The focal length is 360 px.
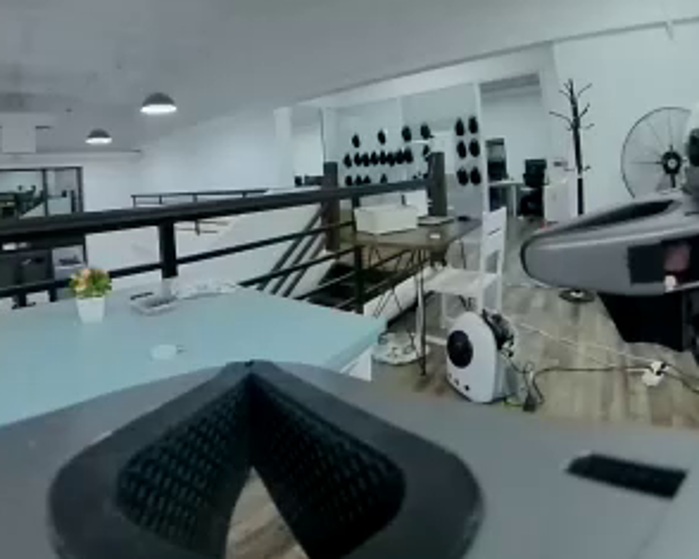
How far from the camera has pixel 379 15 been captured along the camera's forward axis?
3219mm

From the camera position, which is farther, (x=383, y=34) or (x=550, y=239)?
(x=383, y=34)

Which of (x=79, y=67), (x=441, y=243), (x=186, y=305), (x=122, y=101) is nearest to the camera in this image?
(x=186, y=305)

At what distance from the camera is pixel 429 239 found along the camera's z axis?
6.565ft

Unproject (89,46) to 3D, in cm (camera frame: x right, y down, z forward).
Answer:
(-339.0, -303.5, 325.7)

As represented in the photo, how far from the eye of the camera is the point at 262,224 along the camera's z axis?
11.557ft

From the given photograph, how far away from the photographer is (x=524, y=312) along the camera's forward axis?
292.0 cm

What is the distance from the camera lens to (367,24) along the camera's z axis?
10.860ft

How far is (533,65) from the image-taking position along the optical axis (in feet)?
13.033

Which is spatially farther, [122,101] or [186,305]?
[122,101]

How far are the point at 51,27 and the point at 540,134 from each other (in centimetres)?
669.9

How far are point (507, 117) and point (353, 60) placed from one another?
259.0cm

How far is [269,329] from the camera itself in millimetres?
831

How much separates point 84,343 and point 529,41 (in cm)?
371.2

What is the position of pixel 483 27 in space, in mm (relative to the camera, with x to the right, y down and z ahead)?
(1383, -2194, 2847)

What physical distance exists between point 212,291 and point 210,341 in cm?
32.9

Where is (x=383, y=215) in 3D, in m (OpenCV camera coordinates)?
(0.213, -0.376, 2.187)

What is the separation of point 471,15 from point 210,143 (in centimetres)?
397.9

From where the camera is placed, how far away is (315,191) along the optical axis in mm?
1984

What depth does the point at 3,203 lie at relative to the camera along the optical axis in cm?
424.8

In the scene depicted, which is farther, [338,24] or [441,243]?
[338,24]

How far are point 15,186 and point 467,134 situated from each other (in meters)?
7.537

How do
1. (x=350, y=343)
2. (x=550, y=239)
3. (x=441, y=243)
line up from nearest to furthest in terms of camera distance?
(x=550, y=239) < (x=350, y=343) < (x=441, y=243)
